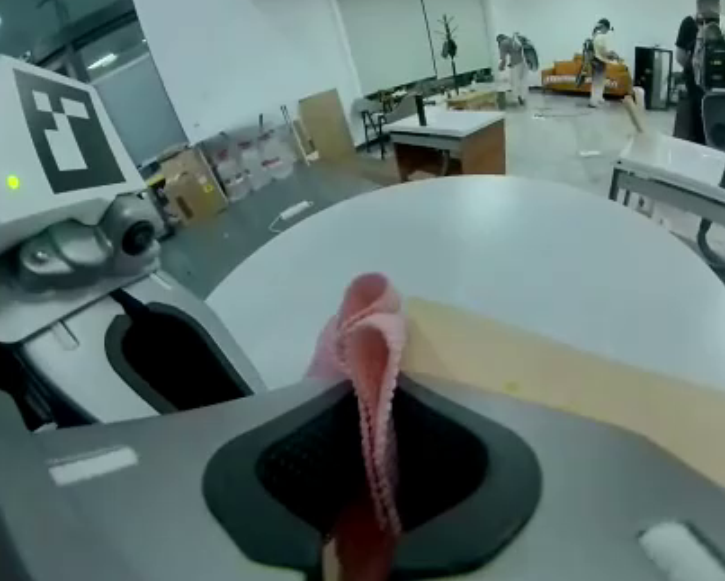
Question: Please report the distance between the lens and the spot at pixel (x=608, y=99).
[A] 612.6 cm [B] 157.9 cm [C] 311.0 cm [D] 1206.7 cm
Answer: C

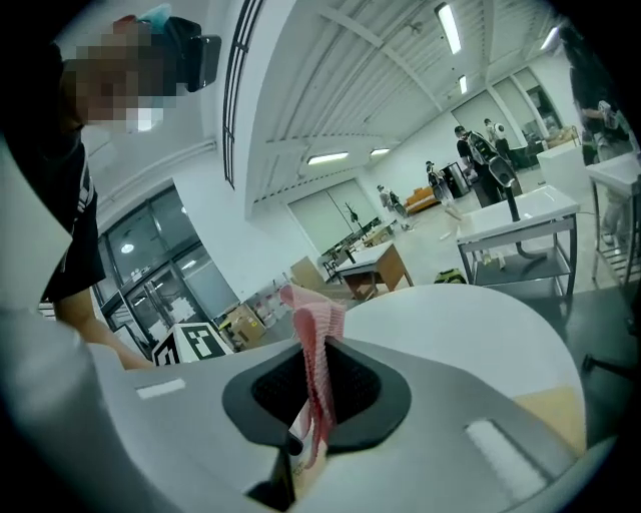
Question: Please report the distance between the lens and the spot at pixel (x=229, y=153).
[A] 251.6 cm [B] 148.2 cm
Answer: A

